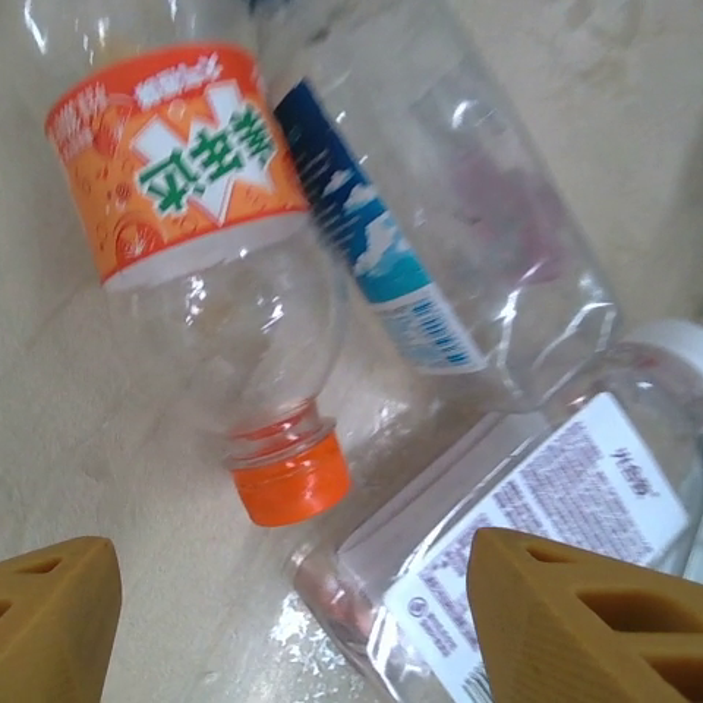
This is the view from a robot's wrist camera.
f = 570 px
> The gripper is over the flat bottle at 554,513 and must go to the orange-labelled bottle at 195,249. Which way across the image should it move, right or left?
Left
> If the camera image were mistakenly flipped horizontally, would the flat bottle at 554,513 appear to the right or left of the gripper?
Left
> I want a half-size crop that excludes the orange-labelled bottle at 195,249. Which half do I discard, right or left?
Left
